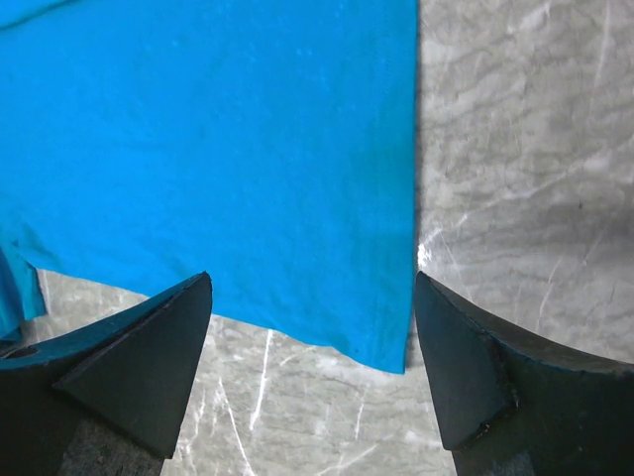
> From where this photo was taken, how far away is point (x=7, y=185)?
about 14.4 in
> How do point (x=198, y=270) and point (x=496, y=182) compare, which is closer to the camera?
point (x=496, y=182)
> Point (x=207, y=72) is how far from the camera?
about 9.3 in
> How far from point (x=188, y=171) is point (x=581, y=237)?
about 9.1 in
